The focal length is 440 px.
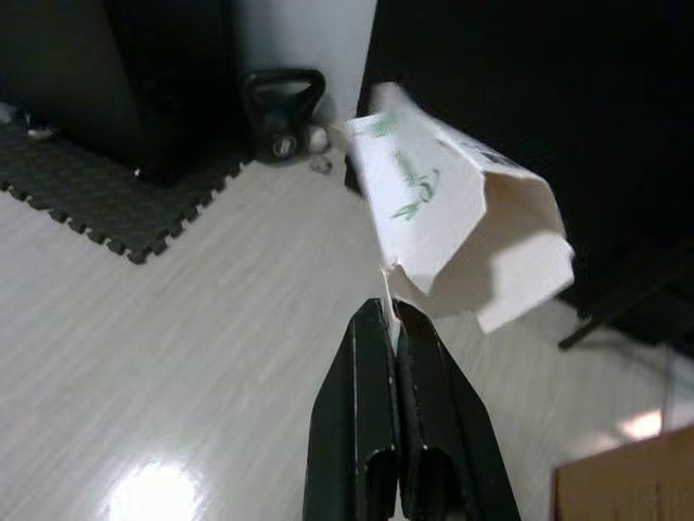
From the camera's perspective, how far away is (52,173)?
1026mm

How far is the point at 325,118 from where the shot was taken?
1.18 metres

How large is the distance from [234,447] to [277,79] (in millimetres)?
767

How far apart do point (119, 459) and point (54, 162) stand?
2.370ft

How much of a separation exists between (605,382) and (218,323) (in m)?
0.82

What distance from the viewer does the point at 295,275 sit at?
98.7 cm

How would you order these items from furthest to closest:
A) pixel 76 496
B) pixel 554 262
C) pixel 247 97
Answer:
pixel 247 97 > pixel 76 496 > pixel 554 262

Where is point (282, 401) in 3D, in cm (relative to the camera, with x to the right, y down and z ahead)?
(-12.2, 27.1, 82.4)

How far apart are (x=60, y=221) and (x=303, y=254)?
0.55 meters

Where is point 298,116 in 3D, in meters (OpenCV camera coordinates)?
(-0.122, -0.350, 1.095)

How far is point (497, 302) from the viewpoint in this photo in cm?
9.5

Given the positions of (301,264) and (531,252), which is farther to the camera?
(301,264)

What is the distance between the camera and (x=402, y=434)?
0.230 feet

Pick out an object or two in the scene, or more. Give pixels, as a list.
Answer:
- white paper carton (455, 212)

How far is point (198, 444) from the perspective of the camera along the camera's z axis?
2.499 feet

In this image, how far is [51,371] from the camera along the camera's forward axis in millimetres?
805

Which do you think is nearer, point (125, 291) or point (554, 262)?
point (554, 262)

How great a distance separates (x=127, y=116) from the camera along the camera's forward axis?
0.89 m
